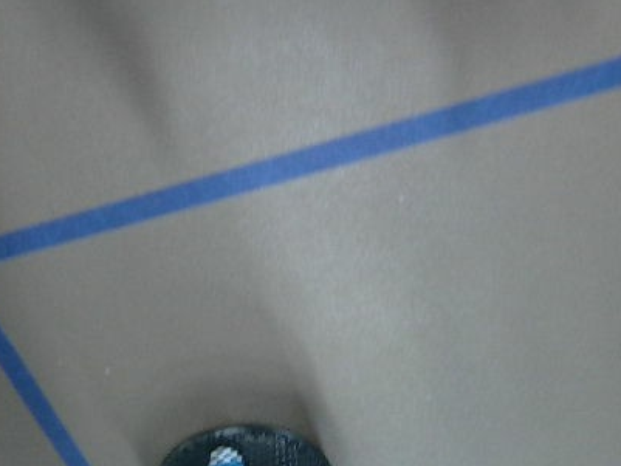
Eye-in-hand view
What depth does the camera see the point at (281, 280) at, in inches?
10.5 in
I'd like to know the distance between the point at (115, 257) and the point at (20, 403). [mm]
87 mm
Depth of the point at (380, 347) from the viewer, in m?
0.287 m
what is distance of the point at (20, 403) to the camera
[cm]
29.3 cm
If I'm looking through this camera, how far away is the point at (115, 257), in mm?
259 mm
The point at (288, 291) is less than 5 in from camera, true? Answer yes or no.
No
